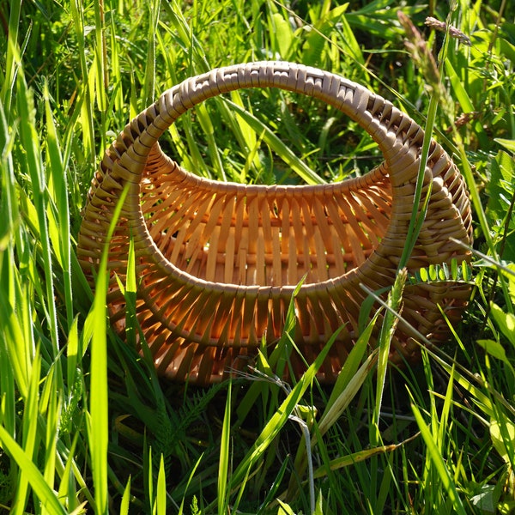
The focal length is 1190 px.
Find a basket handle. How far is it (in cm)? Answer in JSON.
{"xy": [281, 76], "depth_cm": 72.9}
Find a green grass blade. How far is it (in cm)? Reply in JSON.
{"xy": [278, 147], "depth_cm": 88.5}
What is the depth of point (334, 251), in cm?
92.1
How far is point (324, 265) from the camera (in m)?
0.919
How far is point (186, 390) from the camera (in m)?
0.814
